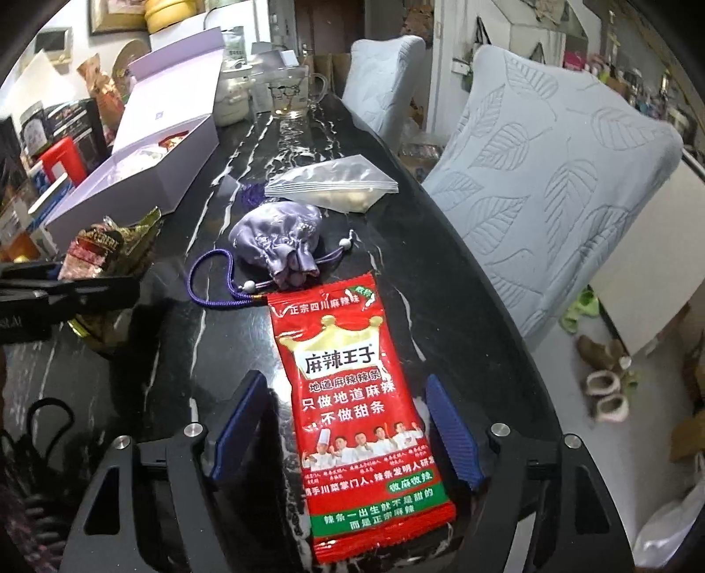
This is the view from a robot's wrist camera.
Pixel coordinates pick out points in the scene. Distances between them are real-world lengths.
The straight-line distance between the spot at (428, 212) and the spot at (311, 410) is 7.1 inches.
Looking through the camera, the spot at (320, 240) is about 7.4 inches away.
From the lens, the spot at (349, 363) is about 4.6 inches away.
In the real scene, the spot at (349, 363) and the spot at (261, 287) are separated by 3.0 inches, point to point.
